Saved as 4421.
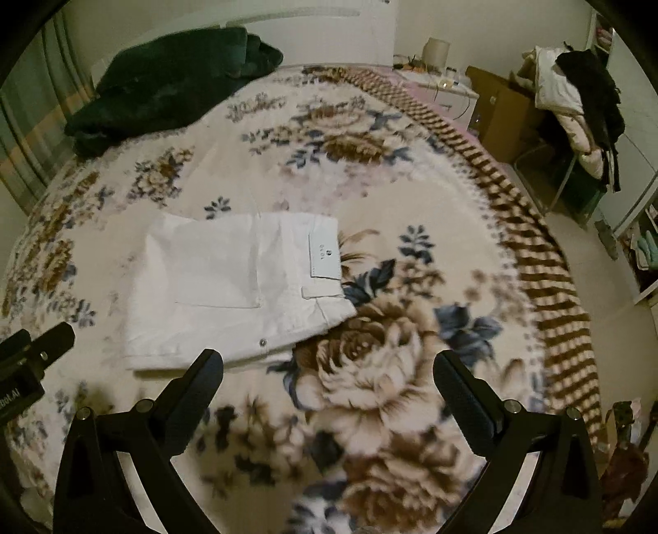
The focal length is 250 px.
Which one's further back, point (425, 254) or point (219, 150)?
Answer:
Point (219, 150)
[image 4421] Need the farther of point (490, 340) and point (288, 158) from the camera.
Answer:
Point (288, 158)
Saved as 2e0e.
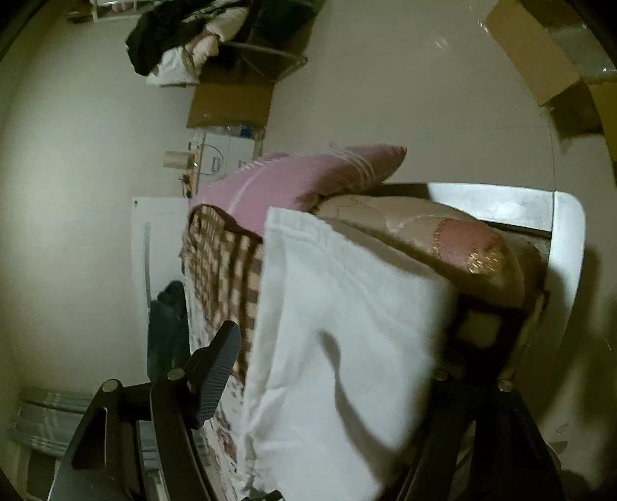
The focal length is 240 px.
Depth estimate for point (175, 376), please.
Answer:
About 2.7 inches
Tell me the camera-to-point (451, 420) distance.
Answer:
About 1.9 inches
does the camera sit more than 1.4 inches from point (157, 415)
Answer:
Yes
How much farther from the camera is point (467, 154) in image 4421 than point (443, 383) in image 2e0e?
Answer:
21.6 inches
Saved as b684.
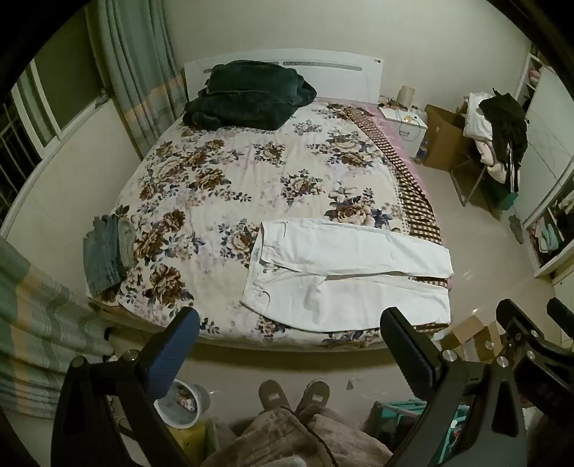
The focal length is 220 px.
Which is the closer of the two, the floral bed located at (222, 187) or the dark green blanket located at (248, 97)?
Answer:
The floral bed
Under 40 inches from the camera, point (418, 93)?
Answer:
No
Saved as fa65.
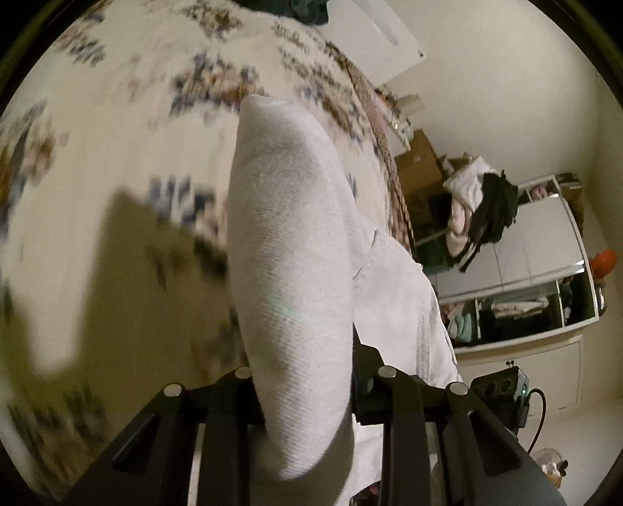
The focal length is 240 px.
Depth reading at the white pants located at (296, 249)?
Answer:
About 2.8 inches
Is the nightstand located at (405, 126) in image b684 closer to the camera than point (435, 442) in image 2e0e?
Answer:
No
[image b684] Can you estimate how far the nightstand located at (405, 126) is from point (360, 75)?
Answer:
About 24.4 inches
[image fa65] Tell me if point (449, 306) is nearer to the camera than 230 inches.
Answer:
Yes
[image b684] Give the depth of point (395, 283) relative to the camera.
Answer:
About 29.2 inches
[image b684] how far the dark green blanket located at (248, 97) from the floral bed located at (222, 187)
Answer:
About 30.2 inches
